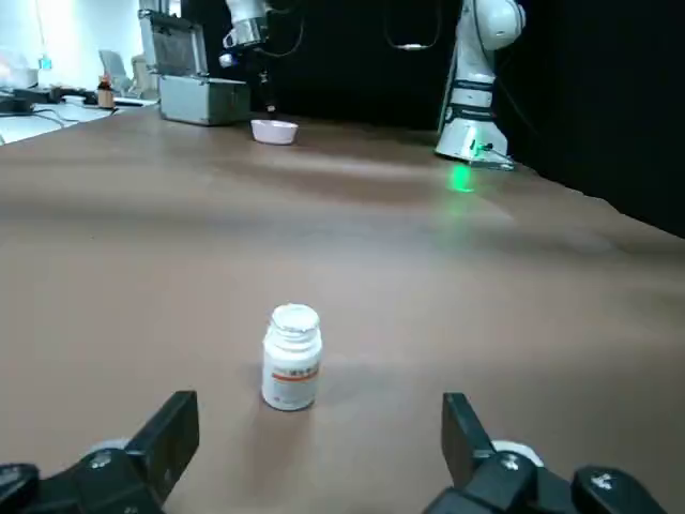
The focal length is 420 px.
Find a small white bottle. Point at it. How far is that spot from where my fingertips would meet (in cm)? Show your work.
Where the fingertips would meet: at (322, 397), depth ≈ 15.6 cm
Small white bottle: at (293, 334), depth ≈ 22.8 cm
Ahead = object depth − fingertip depth = 22.8 − 15.6 = 7.2 cm
Right of the fingertips ≈ -1.9 cm
Down from the fingertips ≈ -1.1 cm
Distance = √(ahead² + right² + down²) = √(7.2² + (-1.9)² + (-1.1)²) = 7.5 cm
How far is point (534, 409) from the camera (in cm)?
26.9
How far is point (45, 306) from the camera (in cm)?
30.8
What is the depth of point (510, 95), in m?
1.179
